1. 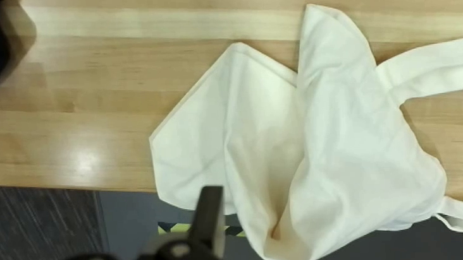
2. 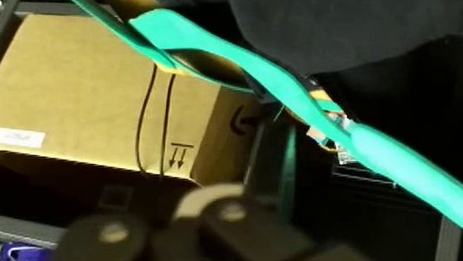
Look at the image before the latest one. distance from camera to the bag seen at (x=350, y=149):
15.5 inches
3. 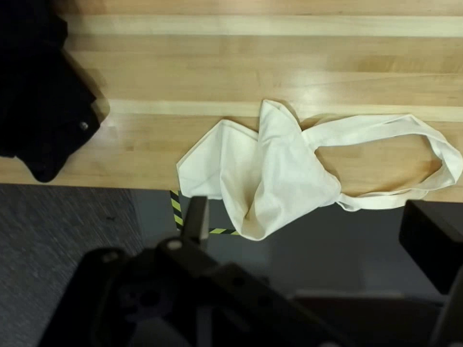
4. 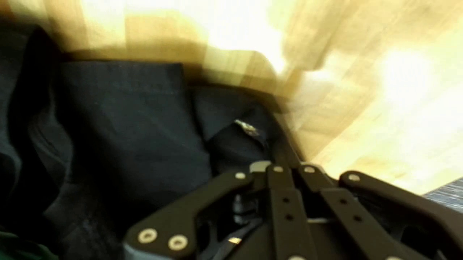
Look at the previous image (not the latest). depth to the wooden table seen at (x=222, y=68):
20.8 inches
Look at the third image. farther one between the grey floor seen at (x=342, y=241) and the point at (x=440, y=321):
The grey floor seen at (x=342, y=241)
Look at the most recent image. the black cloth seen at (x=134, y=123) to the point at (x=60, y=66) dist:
2.4 inches
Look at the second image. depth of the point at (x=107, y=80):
44.0 inches
